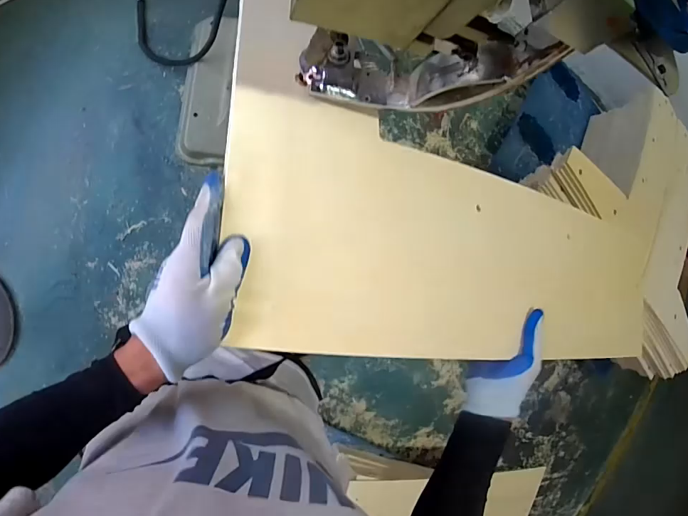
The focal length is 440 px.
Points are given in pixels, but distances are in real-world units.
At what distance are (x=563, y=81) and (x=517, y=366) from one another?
1.737 meters

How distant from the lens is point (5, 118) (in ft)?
3.690

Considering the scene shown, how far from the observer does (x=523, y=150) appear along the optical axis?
158.6 cm

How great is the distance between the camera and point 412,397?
158.6 centimetres

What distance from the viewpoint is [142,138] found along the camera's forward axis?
131.3 cm

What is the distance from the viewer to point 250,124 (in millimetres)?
385

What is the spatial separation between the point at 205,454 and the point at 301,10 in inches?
11.77

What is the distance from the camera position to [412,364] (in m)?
1.596

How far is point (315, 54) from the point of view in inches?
13.89

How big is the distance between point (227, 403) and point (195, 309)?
124 mm

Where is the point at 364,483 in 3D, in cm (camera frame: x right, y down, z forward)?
(9.4, 63.7, 113.9)

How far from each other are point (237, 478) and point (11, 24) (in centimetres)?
177.5

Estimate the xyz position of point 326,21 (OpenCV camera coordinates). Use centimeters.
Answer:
(-0.2, -15.0, 25.1)

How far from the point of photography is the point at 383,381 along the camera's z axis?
1565 mm

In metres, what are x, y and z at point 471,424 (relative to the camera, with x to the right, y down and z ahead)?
(0.160, 0.187, 0.471)

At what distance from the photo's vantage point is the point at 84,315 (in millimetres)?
1225
